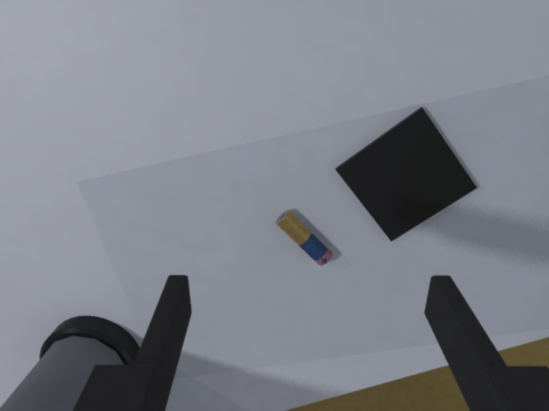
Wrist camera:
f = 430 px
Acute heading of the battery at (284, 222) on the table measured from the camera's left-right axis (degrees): 45 deg
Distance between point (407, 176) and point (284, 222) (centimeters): 9.6 centimetres
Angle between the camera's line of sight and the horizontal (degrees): 68 deg
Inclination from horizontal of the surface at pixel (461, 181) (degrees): 0 deg
